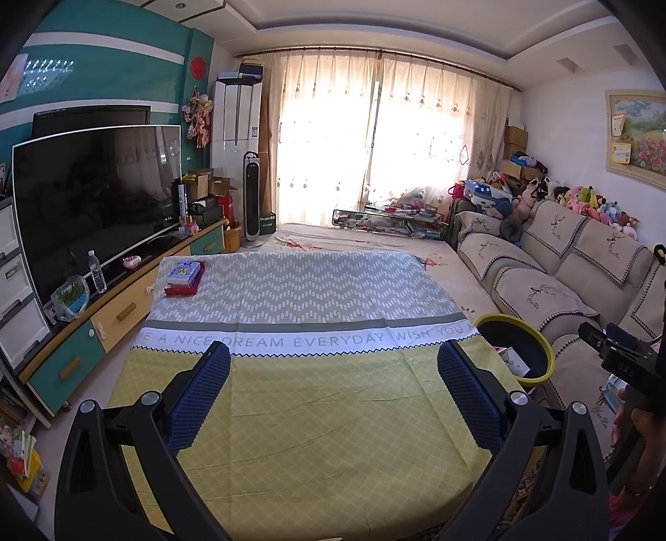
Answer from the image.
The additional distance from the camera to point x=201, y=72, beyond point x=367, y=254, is four feet.
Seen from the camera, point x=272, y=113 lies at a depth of eight feet.
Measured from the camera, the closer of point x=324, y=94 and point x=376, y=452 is point x=376, y=452.
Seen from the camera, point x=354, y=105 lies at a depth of eight feet.
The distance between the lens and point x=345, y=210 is ten feet.
